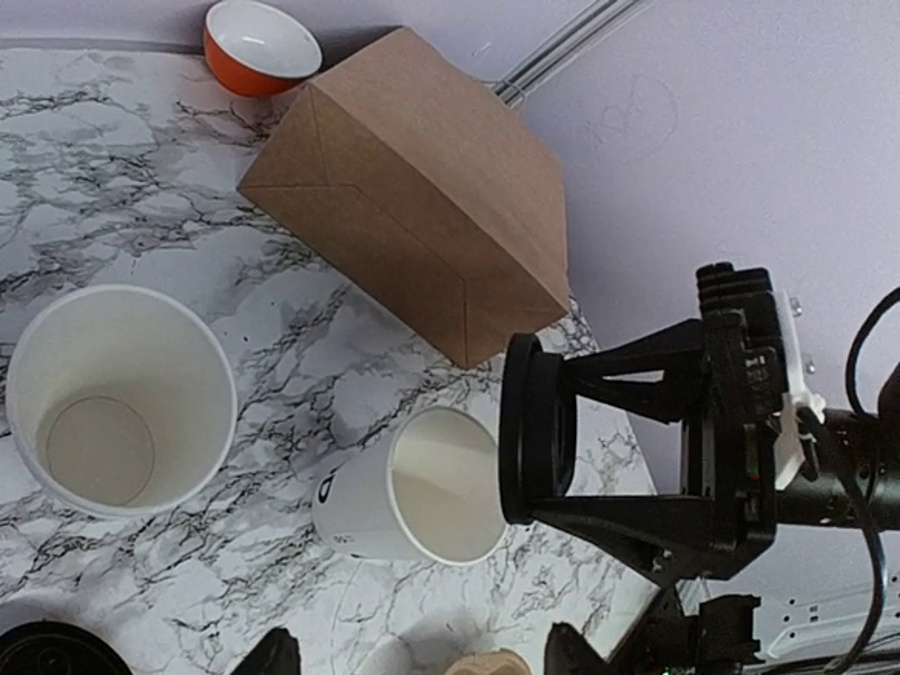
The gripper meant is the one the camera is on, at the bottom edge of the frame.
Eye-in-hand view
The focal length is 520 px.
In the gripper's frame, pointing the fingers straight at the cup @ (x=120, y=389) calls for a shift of 16 cm to the left and 2 cm down.
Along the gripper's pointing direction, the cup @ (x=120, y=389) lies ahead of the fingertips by 16 cm.
